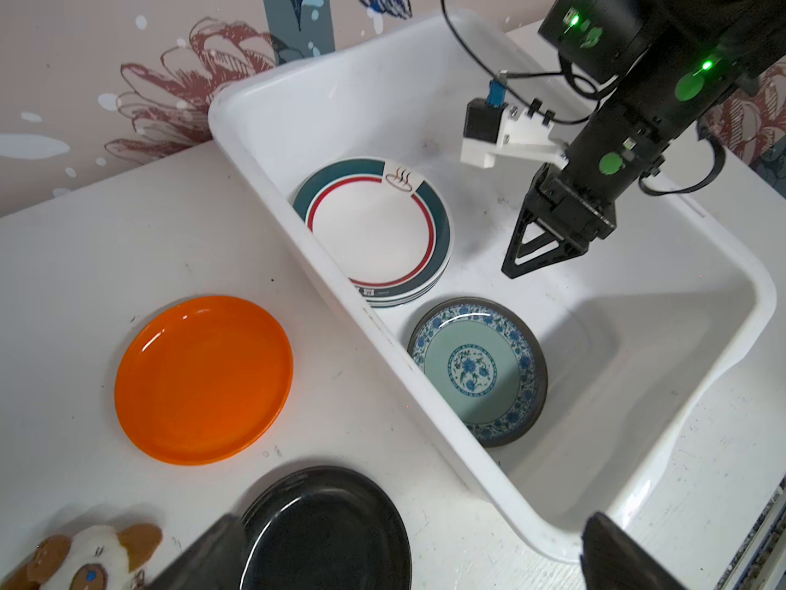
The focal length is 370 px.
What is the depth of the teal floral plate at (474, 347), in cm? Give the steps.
True size ≈ 15.1 cm
Opposite edges: (439, 305), (533, 422)
Apparent size = √((533 − 439)² + (422 − 305)²) = 150 px
Distance from the camera = focal length × true size ÷ apparent size = 370 × 15.1 ÷ 150 = 37.2 cm
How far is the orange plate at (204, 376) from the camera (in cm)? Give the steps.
True size ≈ 14.7 cm
Opposite edges: (148, 325), (259, 436)
Apparent size = √((259 − 148)² + (436 − 325)²) = 157 px
Distance from the camera = focal length × true size ÷ apparent size = 370 × 14.7 ÷ 157 = 34.6 cm
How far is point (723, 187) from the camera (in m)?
0.584
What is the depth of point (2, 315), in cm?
35.4
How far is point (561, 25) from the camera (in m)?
0.232
